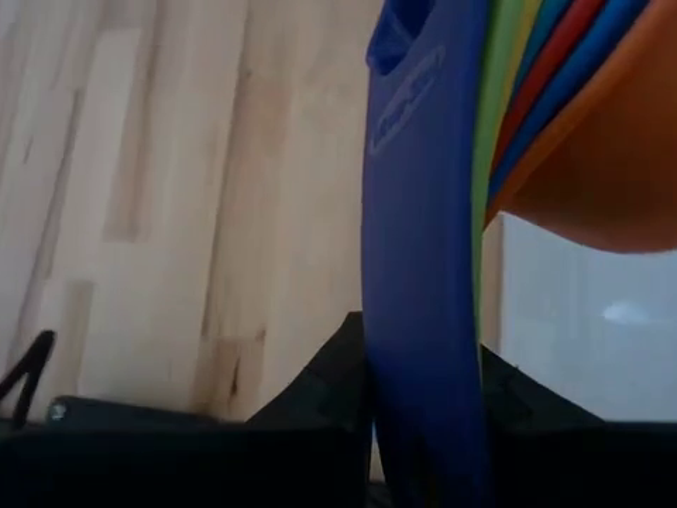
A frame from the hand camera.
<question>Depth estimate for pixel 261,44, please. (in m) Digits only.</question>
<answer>0.33</answer>
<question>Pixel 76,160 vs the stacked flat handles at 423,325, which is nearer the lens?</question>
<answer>stacked flat handles at 423,325</answer>
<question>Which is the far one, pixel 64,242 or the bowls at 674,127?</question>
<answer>pixel 64,242</answer>
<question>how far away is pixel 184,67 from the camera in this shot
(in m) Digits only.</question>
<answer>0.35</answer>
